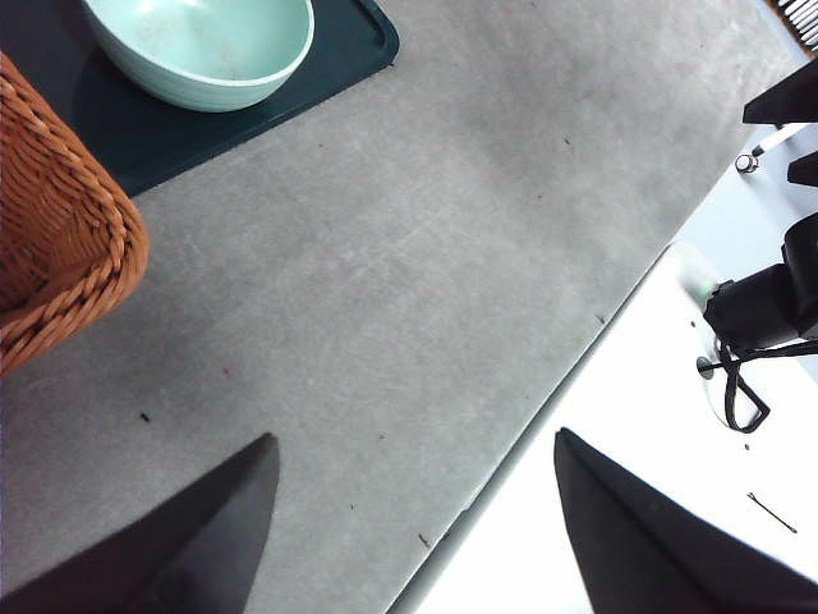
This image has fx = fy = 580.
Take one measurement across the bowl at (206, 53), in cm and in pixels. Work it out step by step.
Physical span: about 9.9 cm
Edges: (109, 56), (306, 56)
Apparent span = 306 - 109 = 197 px
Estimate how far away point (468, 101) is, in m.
0.460
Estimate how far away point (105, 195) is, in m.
0.241
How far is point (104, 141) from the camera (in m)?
0.309
